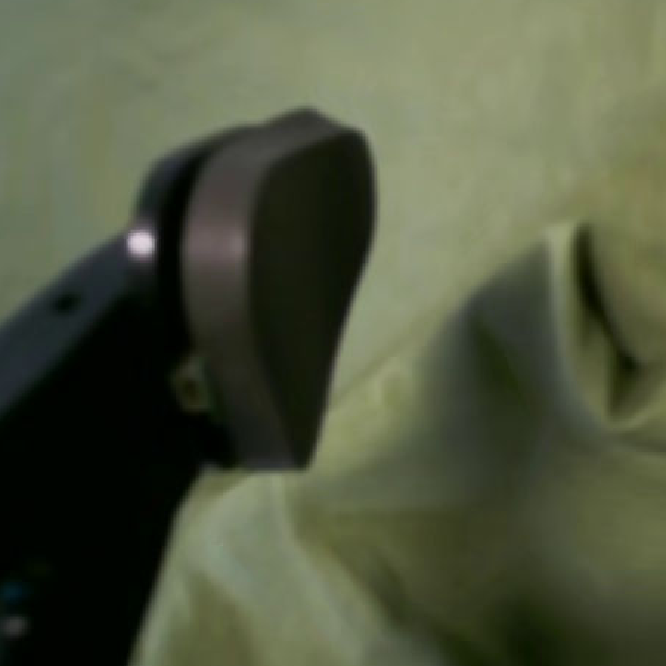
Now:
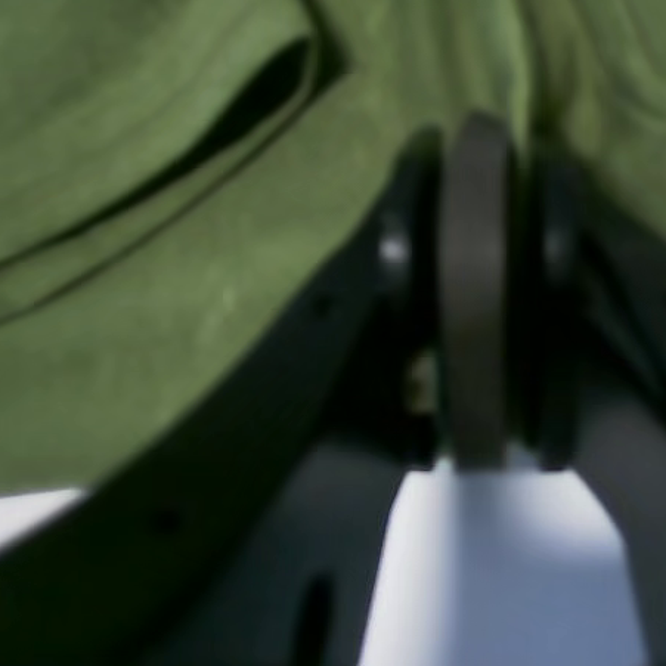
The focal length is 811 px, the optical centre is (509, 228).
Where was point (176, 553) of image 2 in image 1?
on the gripper
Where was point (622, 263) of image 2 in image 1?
on the gripper
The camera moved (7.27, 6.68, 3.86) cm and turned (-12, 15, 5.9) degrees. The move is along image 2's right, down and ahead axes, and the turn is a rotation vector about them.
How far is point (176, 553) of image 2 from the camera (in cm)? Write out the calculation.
Same point in image 1: it moves with the camera, so can't triangulate
Estimated depth ≈ 5.5 cm
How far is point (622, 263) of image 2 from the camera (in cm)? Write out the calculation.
Same point in image 1: it moves with the camera, so can't triangulate
Estimated depth ≈ 9.0 cm
